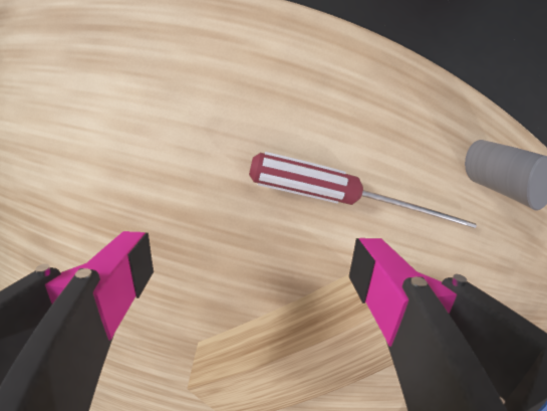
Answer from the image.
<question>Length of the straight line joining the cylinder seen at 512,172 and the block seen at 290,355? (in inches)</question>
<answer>5.5 inches</answer>
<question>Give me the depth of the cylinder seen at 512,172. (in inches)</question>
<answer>The depth is 4.0 inches.</answer>
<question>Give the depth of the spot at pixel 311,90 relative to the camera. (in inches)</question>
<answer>Somewhere near 5.0 inches.</answer>
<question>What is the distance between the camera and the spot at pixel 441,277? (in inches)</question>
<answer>Approximately 6.5 inches.</answer>
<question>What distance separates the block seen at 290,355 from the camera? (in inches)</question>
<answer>Close to 5.0 inches.</answer>
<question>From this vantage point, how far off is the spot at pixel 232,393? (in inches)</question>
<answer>Roughly 5.3 inches from the viewpoint.</answer>
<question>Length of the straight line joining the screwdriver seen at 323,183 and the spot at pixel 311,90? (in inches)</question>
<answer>That's roughly 1.8 inches.</answer>
